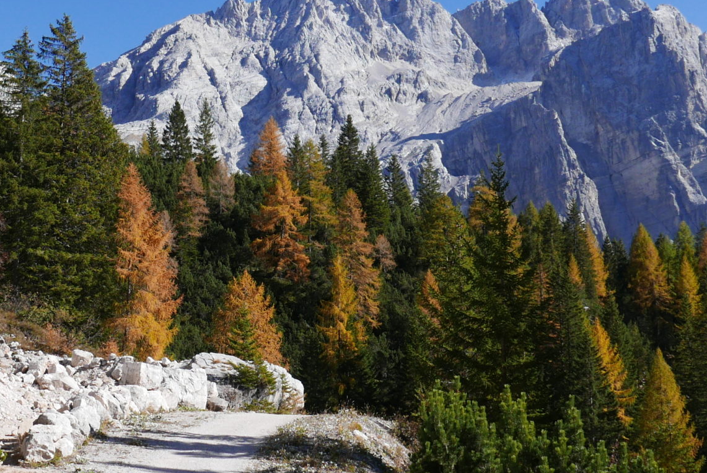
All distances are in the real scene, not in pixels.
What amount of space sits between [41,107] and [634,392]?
3320 cm

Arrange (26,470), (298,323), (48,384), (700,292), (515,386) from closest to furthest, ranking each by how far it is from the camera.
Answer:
1. (26,470)
2. (48,384)
3. (515,386)
4. (298,323)
5. (700,292)

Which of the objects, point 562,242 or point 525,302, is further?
point 562,242

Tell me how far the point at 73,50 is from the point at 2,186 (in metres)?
7.92

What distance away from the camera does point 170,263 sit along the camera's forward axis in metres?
35.8

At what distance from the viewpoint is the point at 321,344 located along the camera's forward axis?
41.6 meters

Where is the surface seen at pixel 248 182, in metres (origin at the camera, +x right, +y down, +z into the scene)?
(-9.70, -4.90, 66.40)

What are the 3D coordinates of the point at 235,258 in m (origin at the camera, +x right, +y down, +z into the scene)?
(-8.72, 1.59, 53.29)

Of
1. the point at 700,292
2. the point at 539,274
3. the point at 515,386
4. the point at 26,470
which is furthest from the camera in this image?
the point at 700,292

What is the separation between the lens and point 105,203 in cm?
3201

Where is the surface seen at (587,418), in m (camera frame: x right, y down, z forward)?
(8.41, 6.75, 31.19)

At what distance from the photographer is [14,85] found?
1275 inches

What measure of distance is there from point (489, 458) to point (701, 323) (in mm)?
44811

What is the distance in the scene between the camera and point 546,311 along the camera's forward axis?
2538cm

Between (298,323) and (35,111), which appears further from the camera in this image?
(298,323)

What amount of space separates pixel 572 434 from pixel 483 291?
14.1 m

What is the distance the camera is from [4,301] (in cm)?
2529

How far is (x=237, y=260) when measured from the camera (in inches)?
2097

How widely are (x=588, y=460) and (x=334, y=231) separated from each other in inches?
1765

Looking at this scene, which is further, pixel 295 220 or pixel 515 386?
pixel 295 220

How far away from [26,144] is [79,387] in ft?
40.8

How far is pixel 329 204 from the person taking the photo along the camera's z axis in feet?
188

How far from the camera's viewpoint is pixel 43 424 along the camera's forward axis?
1548 centimetres
